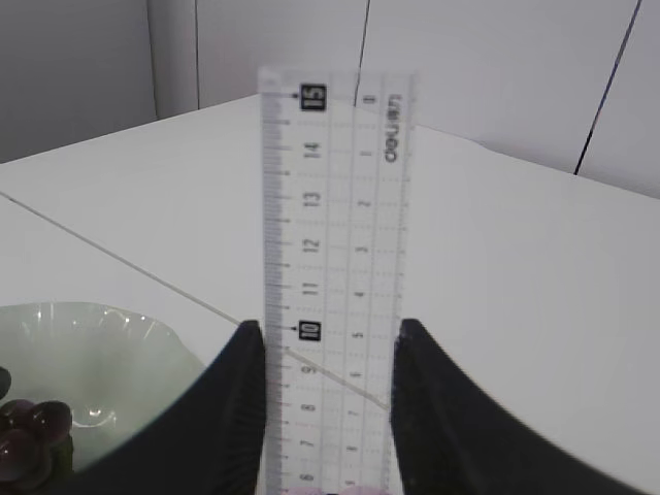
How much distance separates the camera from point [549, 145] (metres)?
Point [549, 145] sits about 0.800 metres away.

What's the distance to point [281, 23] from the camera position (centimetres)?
It's roughly 98.6 centimetres from the lens.

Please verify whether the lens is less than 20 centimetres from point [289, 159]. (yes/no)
Yes

